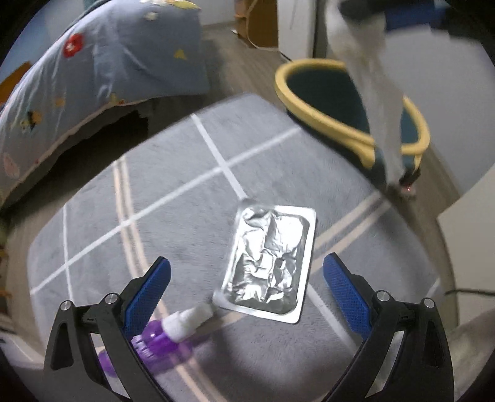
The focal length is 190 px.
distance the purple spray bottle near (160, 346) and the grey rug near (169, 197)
roughly 0.143 metres
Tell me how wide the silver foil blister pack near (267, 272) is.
roughly 0.065 metres
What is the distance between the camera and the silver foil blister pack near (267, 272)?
roughly 0.139 metres
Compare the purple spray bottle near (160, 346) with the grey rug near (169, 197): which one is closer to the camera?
the purple spray bottle
